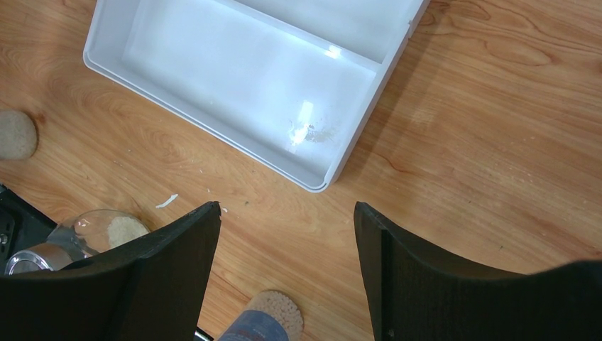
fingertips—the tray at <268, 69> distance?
6.6 inches.
